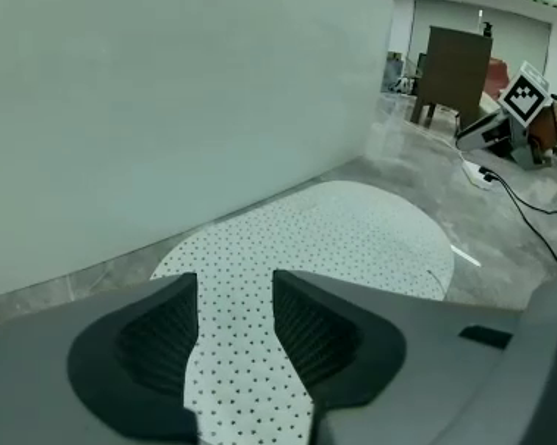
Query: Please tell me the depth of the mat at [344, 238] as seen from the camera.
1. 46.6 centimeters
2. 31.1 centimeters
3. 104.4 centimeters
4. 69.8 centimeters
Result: 1
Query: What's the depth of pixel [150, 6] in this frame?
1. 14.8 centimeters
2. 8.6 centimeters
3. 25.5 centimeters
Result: 1
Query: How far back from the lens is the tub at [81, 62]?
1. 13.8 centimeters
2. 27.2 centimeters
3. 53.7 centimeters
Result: 1
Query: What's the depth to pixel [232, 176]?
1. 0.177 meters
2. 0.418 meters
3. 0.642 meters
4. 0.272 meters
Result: 2
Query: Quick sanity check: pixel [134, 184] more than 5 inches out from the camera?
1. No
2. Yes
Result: 2
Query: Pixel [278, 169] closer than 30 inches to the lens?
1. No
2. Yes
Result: 2
